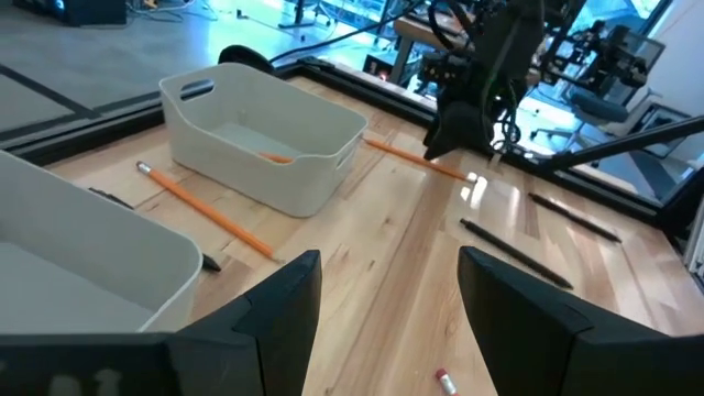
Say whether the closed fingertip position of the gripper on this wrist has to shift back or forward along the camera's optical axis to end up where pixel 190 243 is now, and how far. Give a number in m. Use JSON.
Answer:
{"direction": "forward", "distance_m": 0.091}

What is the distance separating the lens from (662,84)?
325.1 centimetres

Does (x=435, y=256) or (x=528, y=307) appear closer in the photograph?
(x=528, y=307)

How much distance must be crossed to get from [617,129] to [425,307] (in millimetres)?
4573

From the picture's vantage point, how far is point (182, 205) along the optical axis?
337 millimetres

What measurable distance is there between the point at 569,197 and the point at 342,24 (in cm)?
457.2

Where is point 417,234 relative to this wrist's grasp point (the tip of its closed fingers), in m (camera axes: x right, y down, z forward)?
(0.060, 0.018, 0.295)

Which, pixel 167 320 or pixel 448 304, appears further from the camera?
pixel 448 304

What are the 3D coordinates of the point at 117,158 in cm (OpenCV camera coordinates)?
(-24.4, -4.4, 36.1)

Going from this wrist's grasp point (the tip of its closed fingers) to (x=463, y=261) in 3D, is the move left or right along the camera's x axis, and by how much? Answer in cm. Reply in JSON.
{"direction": "right", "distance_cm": 2.1}

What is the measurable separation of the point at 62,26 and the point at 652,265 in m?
3.602

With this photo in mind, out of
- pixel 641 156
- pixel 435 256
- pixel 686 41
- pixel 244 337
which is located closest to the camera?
pixel 244 337

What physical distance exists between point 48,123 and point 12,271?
6.391ft

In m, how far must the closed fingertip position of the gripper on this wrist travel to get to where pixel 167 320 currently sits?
0.131

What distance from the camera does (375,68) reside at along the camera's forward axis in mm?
2456

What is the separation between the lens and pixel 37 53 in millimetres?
2198

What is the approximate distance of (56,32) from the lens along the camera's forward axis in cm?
249.6

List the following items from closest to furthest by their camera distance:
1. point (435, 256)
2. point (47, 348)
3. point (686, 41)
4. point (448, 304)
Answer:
point (47, 348) < point (448, 304) < point (435, 256) < point (686, 41)

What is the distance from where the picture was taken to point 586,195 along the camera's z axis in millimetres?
626

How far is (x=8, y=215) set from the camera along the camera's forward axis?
241 millimetres

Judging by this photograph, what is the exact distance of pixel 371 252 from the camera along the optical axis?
36.0cm

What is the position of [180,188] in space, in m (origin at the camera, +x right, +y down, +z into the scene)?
(-0.172, -0.013, 0.349)

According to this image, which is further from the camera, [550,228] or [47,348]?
[550,228]

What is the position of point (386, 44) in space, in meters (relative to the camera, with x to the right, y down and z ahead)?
(0.334, -1.707, 3.855)

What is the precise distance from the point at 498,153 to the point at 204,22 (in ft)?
12.579

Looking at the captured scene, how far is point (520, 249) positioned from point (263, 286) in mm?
429

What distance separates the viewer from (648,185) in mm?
3318
